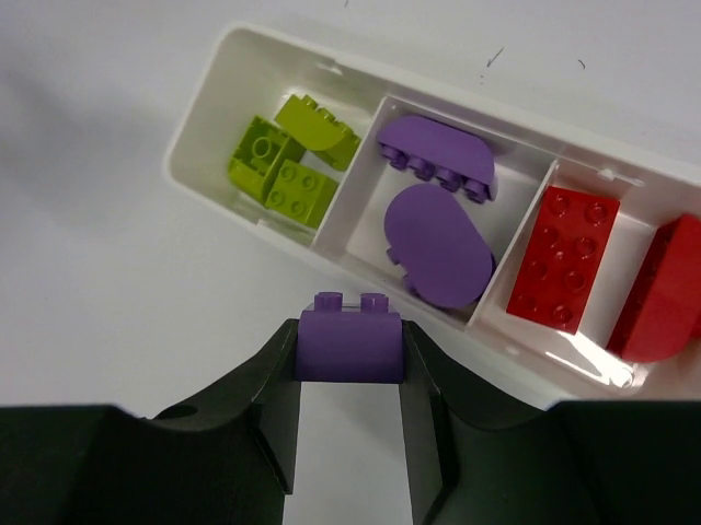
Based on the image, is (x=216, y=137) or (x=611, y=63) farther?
(x=216, y=137)

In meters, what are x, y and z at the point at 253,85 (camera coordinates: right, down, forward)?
(-0.064, -0.111, 0.262)

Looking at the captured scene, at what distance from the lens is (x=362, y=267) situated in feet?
0.79

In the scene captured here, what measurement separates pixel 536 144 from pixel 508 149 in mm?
18

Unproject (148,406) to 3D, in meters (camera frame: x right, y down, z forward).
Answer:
(-0.148, 0.098, 0.301)

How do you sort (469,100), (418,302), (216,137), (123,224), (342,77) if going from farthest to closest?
(123,224) → (216,137) → (342,77) → (418,302) → (469,100)

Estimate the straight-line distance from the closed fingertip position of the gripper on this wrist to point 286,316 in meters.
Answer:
0.13

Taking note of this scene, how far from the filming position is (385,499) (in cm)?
23.6

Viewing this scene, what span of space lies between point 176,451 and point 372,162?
0.20 metres

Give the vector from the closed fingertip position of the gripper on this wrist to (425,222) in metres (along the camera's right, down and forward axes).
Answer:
(0.035, -0.043, 0.058)

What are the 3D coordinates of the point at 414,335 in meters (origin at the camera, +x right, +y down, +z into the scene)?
(0.016, 0.019, 0.124)

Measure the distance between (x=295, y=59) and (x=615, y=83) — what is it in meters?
0.17

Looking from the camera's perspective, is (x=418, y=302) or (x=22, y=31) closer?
(x=418, y=302)

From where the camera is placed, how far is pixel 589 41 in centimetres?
22.1

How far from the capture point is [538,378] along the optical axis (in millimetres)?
184

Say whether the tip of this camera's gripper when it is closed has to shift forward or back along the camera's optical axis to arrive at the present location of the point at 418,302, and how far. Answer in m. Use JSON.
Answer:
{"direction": "forward", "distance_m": 0.055}

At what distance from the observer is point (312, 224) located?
25.4 cm

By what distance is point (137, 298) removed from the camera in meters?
0.32

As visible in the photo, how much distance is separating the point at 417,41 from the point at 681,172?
0.17 metres

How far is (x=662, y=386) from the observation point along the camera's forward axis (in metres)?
0.18

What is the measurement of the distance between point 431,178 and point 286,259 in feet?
0.34

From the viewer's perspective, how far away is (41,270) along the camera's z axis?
1.174 ft

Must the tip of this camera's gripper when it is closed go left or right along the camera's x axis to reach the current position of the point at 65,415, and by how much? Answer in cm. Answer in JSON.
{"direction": "left", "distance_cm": 2.0}

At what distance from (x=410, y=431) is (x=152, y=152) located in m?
0.30

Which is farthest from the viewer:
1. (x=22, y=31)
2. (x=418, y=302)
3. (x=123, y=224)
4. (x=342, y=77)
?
(x=22, y=31)

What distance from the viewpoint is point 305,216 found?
250mm
